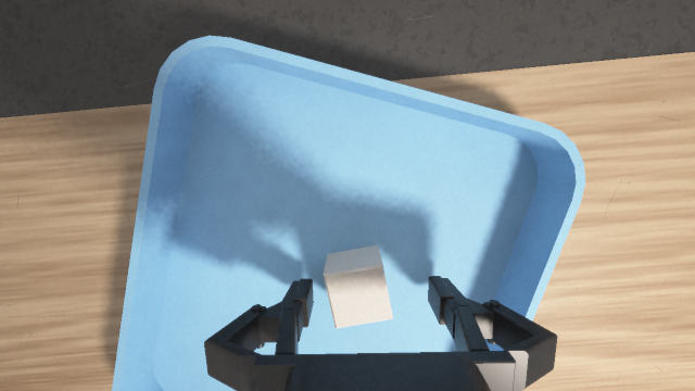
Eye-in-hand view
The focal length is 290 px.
Input: Looking at this photo, what's the depth of the cube at (356,287) in centimeters? Digits only.
Output: 15.0
Input: please estimate depth for the tray at (317,188)
Measure in centimeters. Digits only.
Output: 17.3
Input: What's the distance between the tray at (317,188) and pixel (477,76) in centimeters? Digits only.
Output: 11.0
